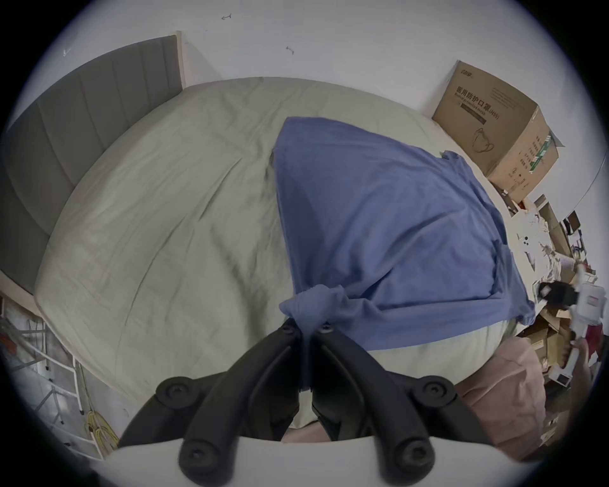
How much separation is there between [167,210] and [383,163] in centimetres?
35.8

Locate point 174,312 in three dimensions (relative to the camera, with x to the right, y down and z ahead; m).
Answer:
(-0.129, 0.067, 0.140)

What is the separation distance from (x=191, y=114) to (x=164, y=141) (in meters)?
0.157

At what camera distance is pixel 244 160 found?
0.840ft

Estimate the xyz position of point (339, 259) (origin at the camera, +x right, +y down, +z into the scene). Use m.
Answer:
(0.037, 0.016, 0.188)

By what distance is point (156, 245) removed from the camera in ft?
0.556

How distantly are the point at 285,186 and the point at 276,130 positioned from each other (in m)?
0.176

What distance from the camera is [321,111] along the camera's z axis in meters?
0.401

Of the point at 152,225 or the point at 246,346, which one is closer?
the point at 246,346

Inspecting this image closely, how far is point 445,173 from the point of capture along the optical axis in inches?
12.90

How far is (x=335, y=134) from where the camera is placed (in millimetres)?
315

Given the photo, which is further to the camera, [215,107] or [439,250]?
[215,107]

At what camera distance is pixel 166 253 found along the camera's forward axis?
0.167 m

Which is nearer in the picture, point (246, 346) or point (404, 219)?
point (246, 346)

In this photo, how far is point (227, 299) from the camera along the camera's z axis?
0.156m

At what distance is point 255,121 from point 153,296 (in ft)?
1.258

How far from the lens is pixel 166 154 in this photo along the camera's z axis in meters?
0.253

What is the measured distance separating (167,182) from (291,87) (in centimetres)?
62.1

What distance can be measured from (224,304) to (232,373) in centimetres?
11.5

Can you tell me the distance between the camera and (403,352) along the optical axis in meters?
0.155

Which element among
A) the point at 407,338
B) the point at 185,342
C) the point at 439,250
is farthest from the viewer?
the point at 439,250

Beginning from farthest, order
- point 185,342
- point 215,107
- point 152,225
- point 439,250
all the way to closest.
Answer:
point 215,107
point 439,250
point 152,225
point 185,342

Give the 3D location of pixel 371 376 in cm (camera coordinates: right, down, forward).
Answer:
(2.4, 4.8, 5.1)
